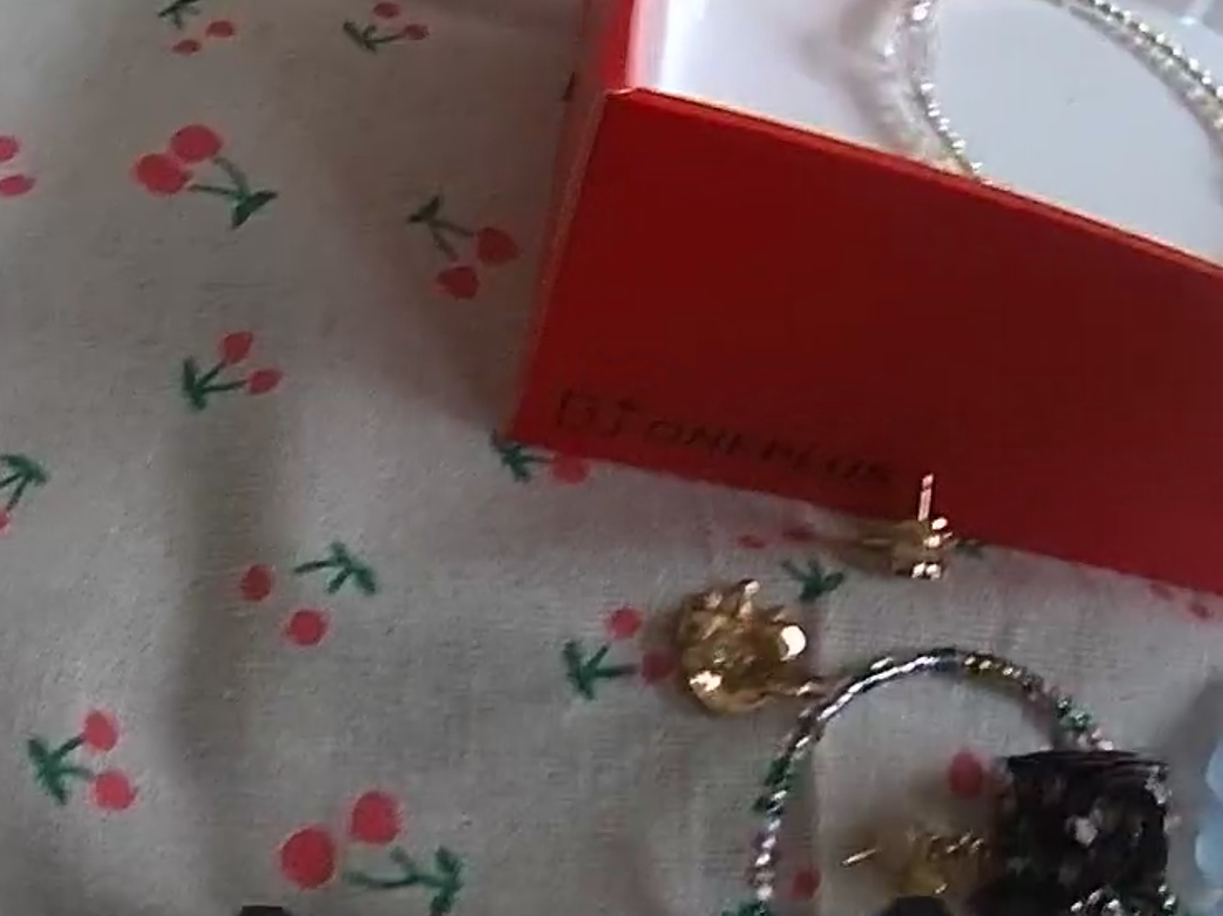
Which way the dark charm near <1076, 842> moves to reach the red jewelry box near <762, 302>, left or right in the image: left.
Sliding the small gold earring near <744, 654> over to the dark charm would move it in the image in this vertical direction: down.
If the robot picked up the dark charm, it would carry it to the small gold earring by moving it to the left in the frame.
